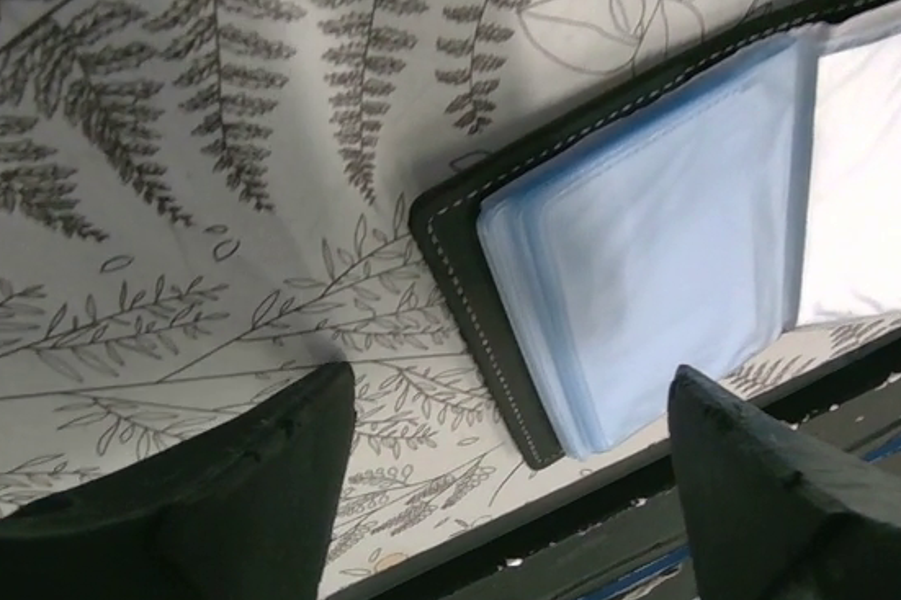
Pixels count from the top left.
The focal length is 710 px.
Find the distance between the black card holder @ [447, 208] and the camera. (in millimeters) Just the number. 123
what's the side-to-side gap from the fingers to the black card holder @ [447, 208]
(in millimeters) Just the number. Use signs: + is right. -10
